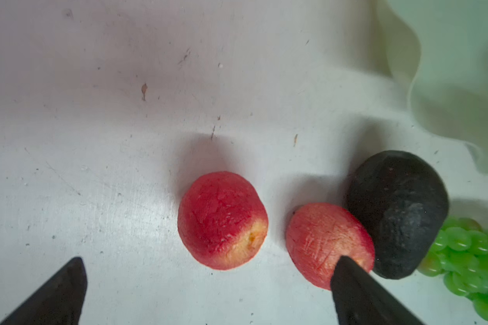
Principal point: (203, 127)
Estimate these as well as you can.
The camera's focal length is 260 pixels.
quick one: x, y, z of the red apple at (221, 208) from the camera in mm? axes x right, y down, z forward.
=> (10, 44, 149)
